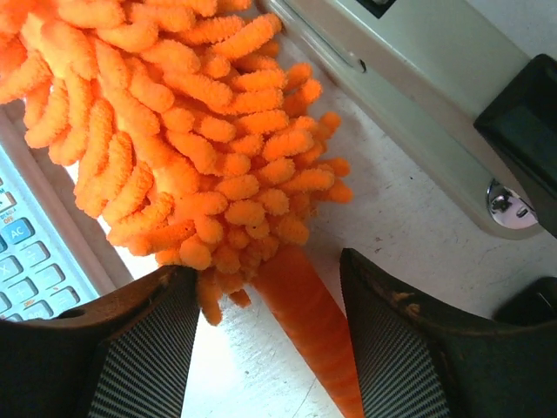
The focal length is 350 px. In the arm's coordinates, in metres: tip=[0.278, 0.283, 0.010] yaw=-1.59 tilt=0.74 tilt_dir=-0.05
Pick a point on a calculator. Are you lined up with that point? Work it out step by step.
Calculator: at (50, 272)
Spot straight below the gripper: (273, 252)
Offset right in the image ≈ -0.088 m
Offset up in the image ≈ -0.006 m
Image right, in the arm's axes = (cos(yaw), sin(yaw)) = (cos(-1.59), sin(-1.59)) = (-0.019, -1.000)
Image up, in the arm's axes = (-sin(yaw), cos(yaw)) = (1.000, -0.019)
Move = offset right × image right + offset up × image up = -0.088 × (-0.019, -1.000) + (-0.006) × (1.000, -0.019) = (-0.004, 0.088) m
New position = tip + move = (0.278, 0.283) + (-0.004, 0.088) = (0.274, 0.371) m
Distance to move = √((-0.004)² + 0.088²) = 0.088 m
Lined up (within 0.02 m)? 0.088 ≥ 0.02, so no
